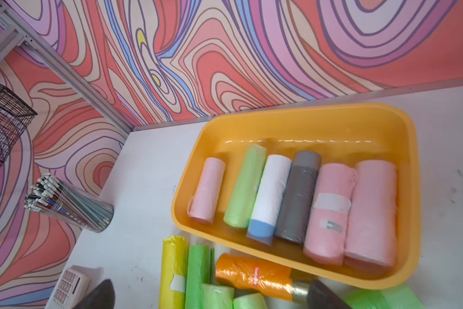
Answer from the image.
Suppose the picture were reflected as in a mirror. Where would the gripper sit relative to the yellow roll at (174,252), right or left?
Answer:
left
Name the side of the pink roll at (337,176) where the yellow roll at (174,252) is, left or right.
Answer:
left
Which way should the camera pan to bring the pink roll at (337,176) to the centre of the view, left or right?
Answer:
right
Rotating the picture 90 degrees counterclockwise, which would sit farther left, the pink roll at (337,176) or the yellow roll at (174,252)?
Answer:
the pink roll
